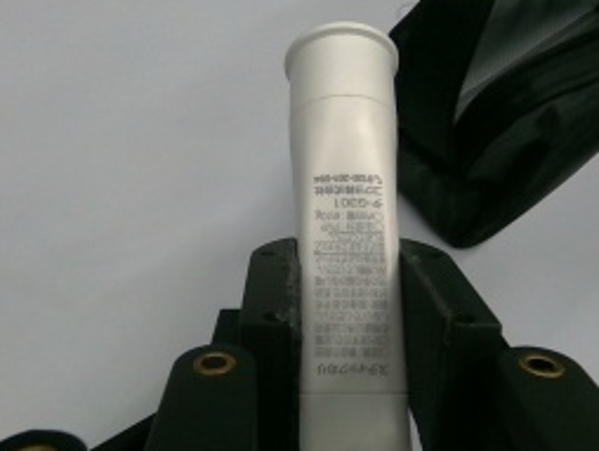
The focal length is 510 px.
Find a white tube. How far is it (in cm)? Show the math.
Location: (345, 412)
Edges: (299, 246), (396, 243)
Apparent size = sqrt((396 - 299)^2 + (246 - 243)^2) = 97 px
Actual size ≈ 1.8 cm
Depth = focal length * actual size / apparent size = 510 * 1.8 / 97 = 9.5 cm
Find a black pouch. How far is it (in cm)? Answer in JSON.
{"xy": [515, 102], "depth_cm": 13.8}
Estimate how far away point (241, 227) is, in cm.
18.7
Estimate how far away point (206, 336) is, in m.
0.164
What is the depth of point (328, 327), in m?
0.091
